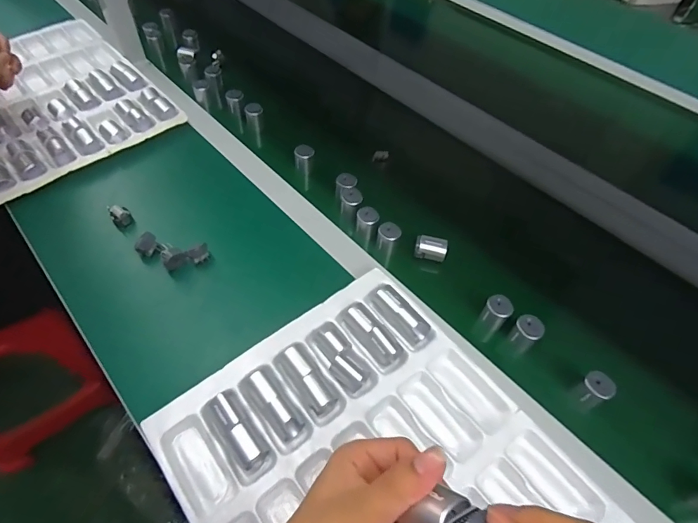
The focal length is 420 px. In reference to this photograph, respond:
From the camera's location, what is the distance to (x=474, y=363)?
1.592 feet

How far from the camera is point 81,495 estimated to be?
3.333ft

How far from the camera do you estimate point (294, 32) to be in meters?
0.966

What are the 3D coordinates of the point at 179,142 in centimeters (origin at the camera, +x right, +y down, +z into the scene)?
(-26.7, -18.8, 65.1)

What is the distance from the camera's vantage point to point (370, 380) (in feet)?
1.527

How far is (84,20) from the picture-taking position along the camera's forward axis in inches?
32.73

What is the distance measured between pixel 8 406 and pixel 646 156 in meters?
2.546

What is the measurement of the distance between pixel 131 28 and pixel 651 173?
2.135 meters

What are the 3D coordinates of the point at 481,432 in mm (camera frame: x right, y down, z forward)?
(133, 173, 438)

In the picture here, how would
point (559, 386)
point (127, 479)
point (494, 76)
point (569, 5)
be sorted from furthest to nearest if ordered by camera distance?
point (494, 76) → point (569, 5) → point (127, 479) → point (559, 386)

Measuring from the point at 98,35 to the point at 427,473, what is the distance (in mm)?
975

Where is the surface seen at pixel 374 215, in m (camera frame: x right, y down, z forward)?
(0.033, -0.063, 0.583)

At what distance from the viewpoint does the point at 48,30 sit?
2.656ft

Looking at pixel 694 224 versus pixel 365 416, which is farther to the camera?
pixel 694 224

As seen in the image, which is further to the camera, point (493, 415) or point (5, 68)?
point (5, 68)

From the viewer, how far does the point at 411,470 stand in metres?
0.249

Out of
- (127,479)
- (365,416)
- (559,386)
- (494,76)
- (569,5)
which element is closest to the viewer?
(365,416)

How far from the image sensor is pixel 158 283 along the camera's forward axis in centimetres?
55.0

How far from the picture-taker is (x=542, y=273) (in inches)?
26.56

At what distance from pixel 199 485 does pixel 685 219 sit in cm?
221.0

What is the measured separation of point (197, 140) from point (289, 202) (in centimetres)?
19.8

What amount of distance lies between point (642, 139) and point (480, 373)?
1972 millimetres

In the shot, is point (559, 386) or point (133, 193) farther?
point (133, 193)
